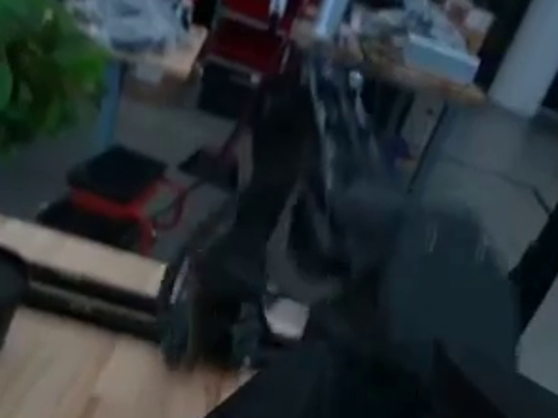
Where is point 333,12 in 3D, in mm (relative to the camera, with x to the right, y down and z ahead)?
(215, -744, 2394)

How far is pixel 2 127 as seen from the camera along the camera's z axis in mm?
538

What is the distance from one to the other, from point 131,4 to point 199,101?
1.904 meters

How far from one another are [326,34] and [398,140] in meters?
1.561

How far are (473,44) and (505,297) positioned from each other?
3.182m

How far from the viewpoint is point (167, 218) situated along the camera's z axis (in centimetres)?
254.2

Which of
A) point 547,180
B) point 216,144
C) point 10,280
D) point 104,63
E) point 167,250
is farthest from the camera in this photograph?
point 547,180

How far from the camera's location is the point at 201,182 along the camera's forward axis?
3.138 meters

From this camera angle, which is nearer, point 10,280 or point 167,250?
point 10,280

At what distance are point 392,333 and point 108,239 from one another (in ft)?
6.918

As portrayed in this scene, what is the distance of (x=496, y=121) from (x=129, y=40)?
4816 mm

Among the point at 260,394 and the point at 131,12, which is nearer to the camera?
the point at 260,394

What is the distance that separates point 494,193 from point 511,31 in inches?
70.93

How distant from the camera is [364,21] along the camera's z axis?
8.860 feet

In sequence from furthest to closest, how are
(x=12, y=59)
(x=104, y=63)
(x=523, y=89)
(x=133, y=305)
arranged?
(x=523, y=89)
(x=133, y=305)
(x=104, y=63)
(x=12, y=59)

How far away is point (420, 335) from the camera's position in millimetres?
227

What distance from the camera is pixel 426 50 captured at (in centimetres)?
242.8

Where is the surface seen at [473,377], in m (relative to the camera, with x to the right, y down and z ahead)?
(0.027, 0.024, 0.082)

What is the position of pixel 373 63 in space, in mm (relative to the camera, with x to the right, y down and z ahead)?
(372, -561, 2412)

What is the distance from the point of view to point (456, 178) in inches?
183.86

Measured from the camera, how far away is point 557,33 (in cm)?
545.0

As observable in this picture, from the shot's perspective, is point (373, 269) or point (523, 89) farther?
point (523, 89)

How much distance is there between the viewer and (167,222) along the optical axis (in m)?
2.538
